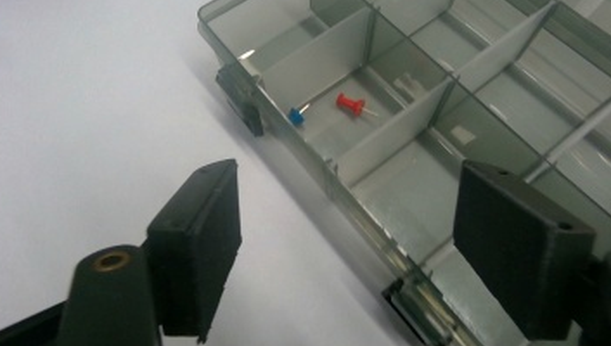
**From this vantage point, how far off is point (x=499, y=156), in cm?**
Point (x=499, y=156) sits about 15.6 cm away.

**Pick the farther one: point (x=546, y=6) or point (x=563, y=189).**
point (x=546, y=6)

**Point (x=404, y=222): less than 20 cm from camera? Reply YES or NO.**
YES

